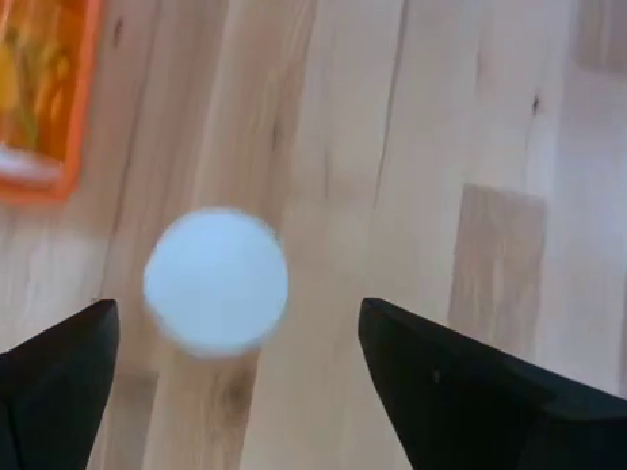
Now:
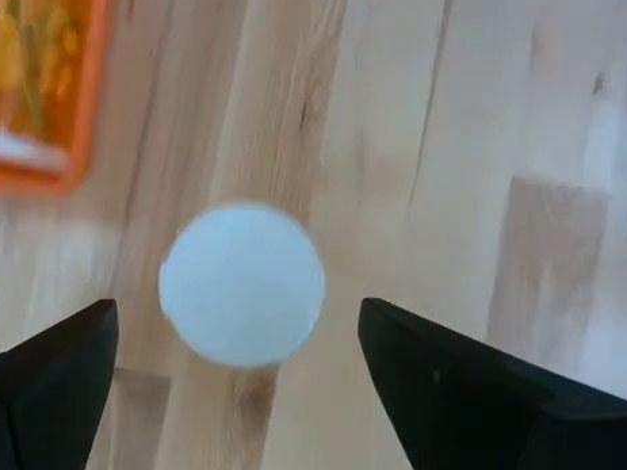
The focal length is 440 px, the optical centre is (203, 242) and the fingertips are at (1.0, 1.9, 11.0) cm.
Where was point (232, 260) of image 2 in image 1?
[209, 259]
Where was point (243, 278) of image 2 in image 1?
[219, 275]
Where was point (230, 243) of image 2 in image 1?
[207, 243]
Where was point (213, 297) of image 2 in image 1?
[192, 292]
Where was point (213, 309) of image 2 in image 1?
[192, 302]
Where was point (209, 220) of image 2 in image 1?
[188, 222]
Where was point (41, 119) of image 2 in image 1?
[36, 137]
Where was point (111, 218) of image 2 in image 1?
[102, 225]
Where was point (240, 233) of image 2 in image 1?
[218, 236]
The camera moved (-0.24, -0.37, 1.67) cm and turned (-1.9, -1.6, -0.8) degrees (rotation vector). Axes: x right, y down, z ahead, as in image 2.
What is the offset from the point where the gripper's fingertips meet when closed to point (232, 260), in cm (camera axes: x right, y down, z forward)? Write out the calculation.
Match in image 1: (209, 259)
Lens distortion: small
Corrected for the turn = (209, 259) rotated by (1.9, 1.6, 0.8) degrees = (221, 245)
Shift in y = 245 - 260 = -15 px
Pixels from centre = 245 - 242 = 3 px
Depth = (focal length * move down - pixels from centre * move ahead) / shift = (440 * (-0.37) - 3 * 1.67) / (-15) = (-162.8 - 5.01) / (-15) = -167.81 / (-15) = 11.2 cm
Right of the camera = (x - centre x) * depth / focal length = (232 - 203) * 11.2 / 440 = 0.7 cm
Down from the camera = (y - centre y) * depth / focal length = (260 - 242) * 11.2 / 440 = 0.5 cm
From the fingertips = (right, down, depth) - fingertips = (0.7, 0.5, 11.2) - (1.0, 1.9, 11.0) = (-0.3, -1.4, 0.2) cm
Would the fingertips close on that exact spot? maybe
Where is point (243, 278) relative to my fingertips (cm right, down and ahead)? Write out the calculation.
Match in image 1: (219, 275)
Lens distortion: small
Corrected for the turn = (219, 275) rotated by (1.9, 1.6, 0.8) degrees = (231, 261)
Shift in y = 261 - 278 = -17 px
Pixels from centre = 261 - 242 = 19 px
Depth = (focal length * move down - pixels from centre * move ahead) / shift = (440 * (-0.37) - 19 * 1.67) / (-17) = (-162.8 - 31.73) / (-17) = -194.53 / (-17) = 11.4 cm
Right of the camera = (x - centre x) * depth / focal length = (243 - 203) * 11.4 / 440 = 1.0 cm
Down from the camera = (y - centre y) * depth / focal length = (278 - 242) * 11.4 / 440 = 0.9 cm
From the fingertips = (right, down, depth) - fingertips = (1.0, 0.9, 11.4) - (1.0, 1.9, 11.0) = (0.0, -1.0, 0.4) cm
Would the fingertips close on that exact spot? maybe
